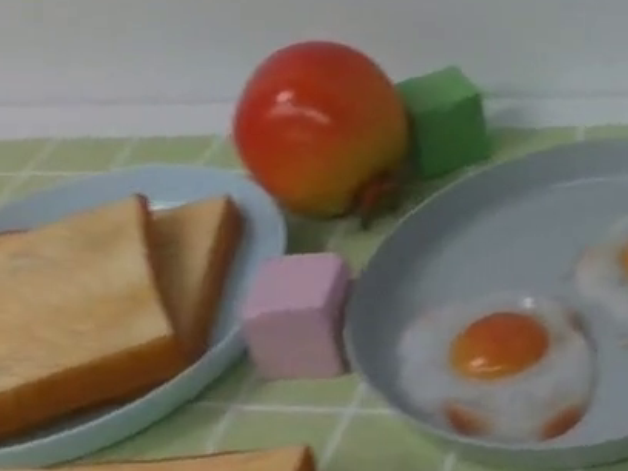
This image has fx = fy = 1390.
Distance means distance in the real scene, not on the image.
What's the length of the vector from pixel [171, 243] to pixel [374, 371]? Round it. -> ~13 centimetres.
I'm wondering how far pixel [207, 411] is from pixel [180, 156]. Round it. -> ~20 centimetres.
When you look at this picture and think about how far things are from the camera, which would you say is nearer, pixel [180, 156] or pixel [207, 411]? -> Pixel [207, 411].
